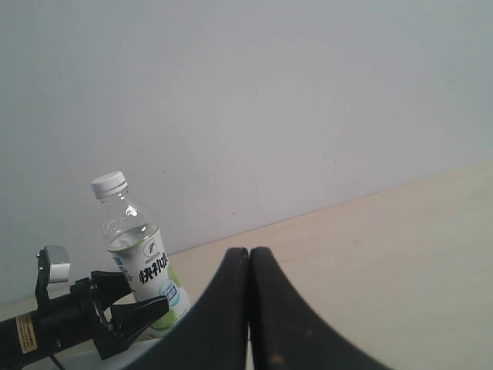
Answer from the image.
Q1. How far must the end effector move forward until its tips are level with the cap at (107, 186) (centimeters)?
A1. It's 31.3 cm.

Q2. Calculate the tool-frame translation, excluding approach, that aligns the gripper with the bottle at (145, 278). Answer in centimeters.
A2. Go 12.1 cm to the left and 21.6 cm down.

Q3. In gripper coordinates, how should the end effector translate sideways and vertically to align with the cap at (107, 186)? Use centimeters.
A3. In the tool frame, pointing the fingers straight at the cap at (107, 186) calls for a shift of 15.9 cm to the left and 10.0 cm down.

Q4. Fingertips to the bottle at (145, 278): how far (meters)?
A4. 0.386 m from the fingertips.

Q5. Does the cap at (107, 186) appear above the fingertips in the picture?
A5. Yes.

